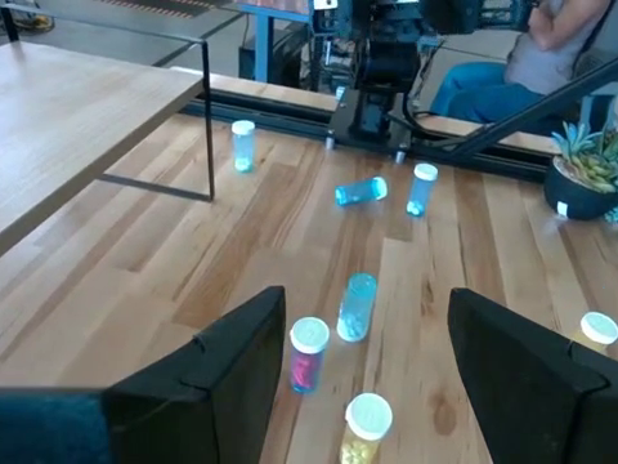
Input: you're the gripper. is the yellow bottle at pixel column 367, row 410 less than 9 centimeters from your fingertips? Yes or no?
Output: no
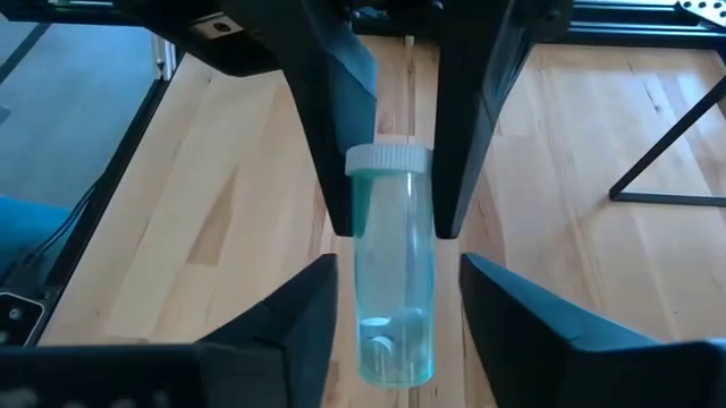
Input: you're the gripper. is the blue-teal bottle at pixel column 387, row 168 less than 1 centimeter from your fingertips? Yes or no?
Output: no
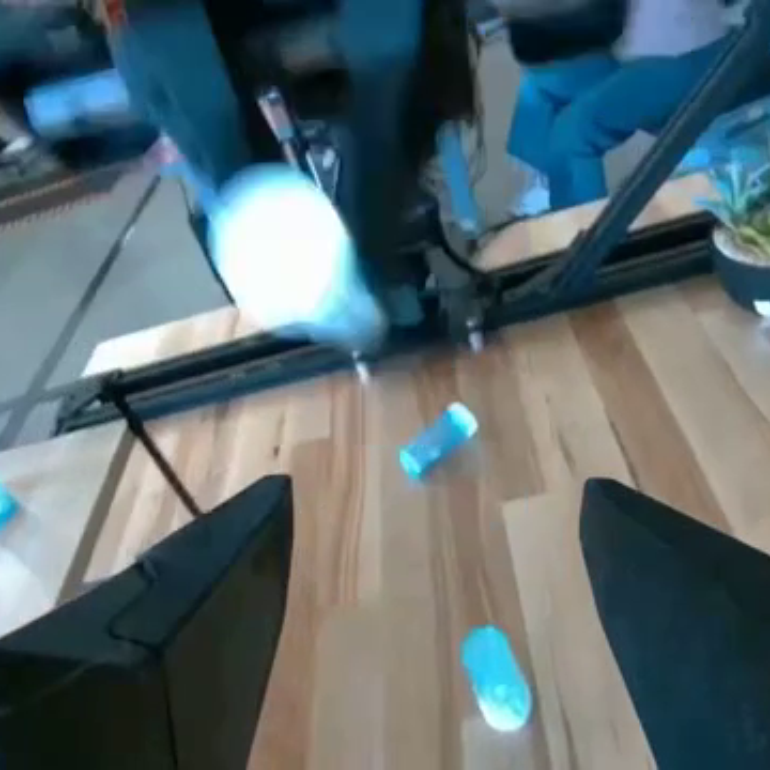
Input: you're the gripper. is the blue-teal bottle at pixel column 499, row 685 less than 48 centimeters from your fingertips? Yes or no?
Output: yes
